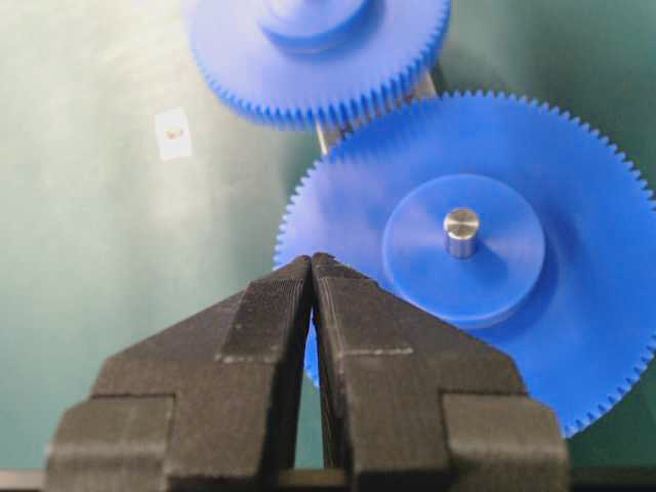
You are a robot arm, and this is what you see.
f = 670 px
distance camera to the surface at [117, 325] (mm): 331
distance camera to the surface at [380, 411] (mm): 75
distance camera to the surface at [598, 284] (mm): 241
